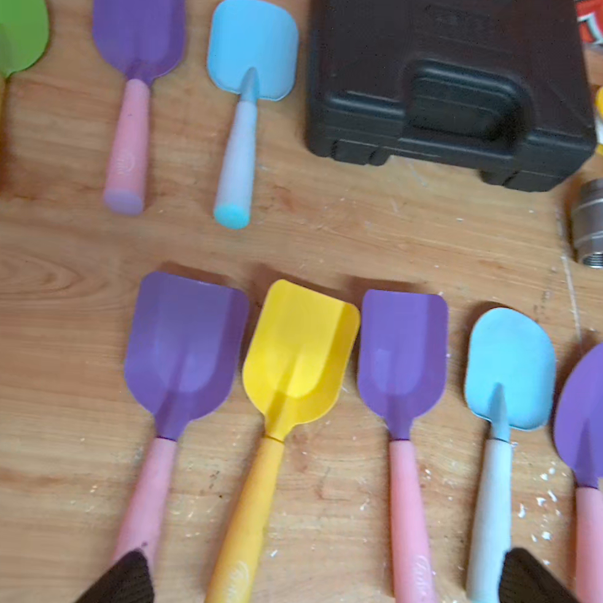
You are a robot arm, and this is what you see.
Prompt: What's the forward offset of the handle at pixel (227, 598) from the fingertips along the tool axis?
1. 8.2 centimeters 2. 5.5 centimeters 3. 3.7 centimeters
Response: 1

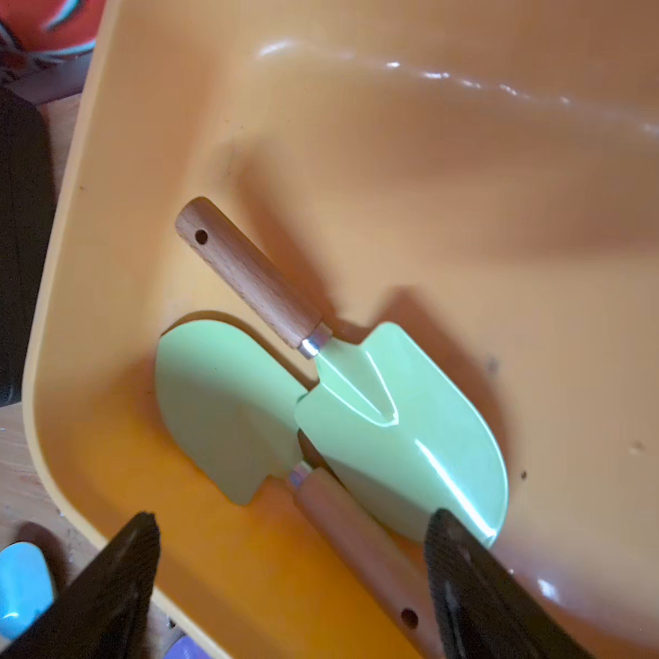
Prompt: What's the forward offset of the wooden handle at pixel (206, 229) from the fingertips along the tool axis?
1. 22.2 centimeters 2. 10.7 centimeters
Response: 2

